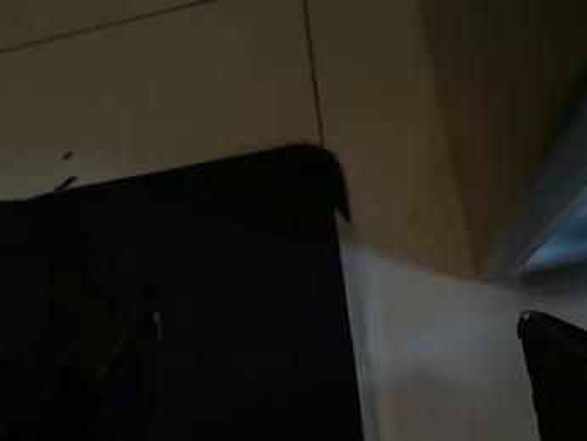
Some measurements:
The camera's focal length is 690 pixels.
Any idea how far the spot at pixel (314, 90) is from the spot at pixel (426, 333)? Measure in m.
My estimate is 0.276 metres.
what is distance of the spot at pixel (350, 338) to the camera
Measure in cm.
64.0 centimetres or so.
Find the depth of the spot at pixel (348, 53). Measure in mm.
Approximately 728 millimetres.
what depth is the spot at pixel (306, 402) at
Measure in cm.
63.4 centimetres, roughly.
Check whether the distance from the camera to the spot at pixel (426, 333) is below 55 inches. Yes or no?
yes
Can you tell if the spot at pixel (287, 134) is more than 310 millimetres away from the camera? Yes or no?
yes
